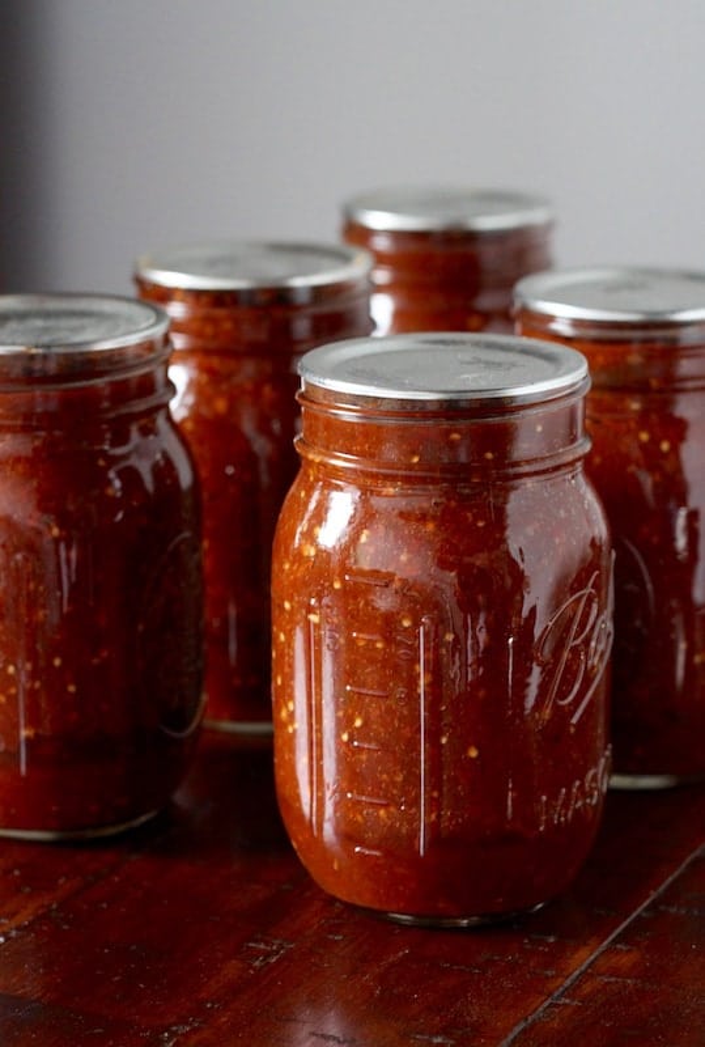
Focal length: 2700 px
Q1. I want to know how far the glass mason jar @ 440,627 is from the silver metal lid @ 445,367. [millimeters]
A1. ~64 mm

Q2. Tell me the distance between the camera and the glass mason jar @ 440,627. [millimeters]
A2. ~614 mm

Q3. Can you tell how far the silver metal lid @ 445,367 is from the camera, in millimeters?
A3. ~634 mm

Q4. Range to the surface at 627,380, in millimeters?
A4. ~686 mm

Q5. distance from the surface at 25,573 to the surface at 209,855, in millimeters?
A5. ~85 mm

Q6. The surface at 501,429 is how far from the camera, in millimeters?
A6. ~611 mm

Q7. Could you estimate how far the surface at 209,855 is from the camera, in millimeters?
A7. ~677 mm

Q8. Is the camera more than 1400 mm away from the surface at 25,573? True or false?
A8. false

